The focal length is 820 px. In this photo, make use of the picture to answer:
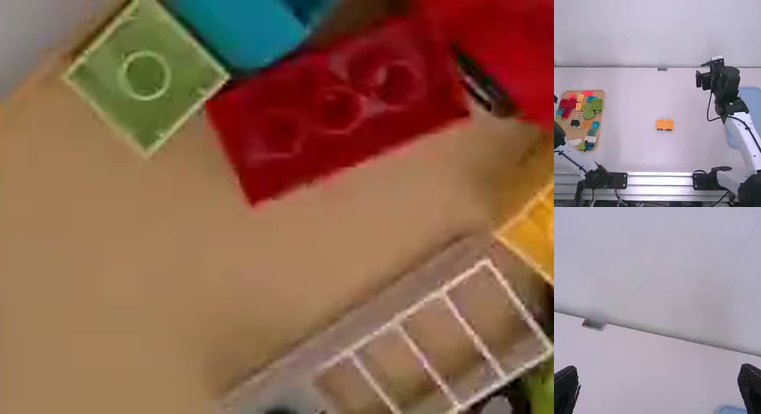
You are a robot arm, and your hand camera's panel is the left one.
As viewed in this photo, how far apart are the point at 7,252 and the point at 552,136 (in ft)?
0.556

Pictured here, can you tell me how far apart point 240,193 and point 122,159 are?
0.038 m

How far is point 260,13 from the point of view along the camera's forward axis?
0.210 m

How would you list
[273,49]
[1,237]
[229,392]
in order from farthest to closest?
[229,392], [1,237], [273,49]

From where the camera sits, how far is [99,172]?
0.249 meters

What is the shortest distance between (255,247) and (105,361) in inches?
2.46

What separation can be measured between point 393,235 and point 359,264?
0.014 m

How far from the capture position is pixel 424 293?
0.847ft

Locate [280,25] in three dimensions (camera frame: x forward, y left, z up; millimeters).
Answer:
(211, 0, 47)

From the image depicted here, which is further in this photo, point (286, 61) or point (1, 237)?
point (1, 237)

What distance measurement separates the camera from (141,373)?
0.269 meters

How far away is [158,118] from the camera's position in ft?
0.724

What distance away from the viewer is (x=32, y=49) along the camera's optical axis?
0.238 m

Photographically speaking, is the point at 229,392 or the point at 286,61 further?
the point at 229,392

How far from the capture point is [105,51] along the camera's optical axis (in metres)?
0.215

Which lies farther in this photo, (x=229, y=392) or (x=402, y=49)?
(x=229, y=392)

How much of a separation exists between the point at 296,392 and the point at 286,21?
0.119 m

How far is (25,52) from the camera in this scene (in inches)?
9.37

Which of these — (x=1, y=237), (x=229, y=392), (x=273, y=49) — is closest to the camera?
(x=273, y=49)

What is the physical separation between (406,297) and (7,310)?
126mm

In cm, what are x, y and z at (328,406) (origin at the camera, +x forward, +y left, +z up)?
(27.0, -1.6, -6.4)

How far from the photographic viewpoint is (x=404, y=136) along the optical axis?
22.9 centimetres

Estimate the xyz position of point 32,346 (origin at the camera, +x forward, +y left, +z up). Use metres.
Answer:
(0.263, 0.080, -0.046)
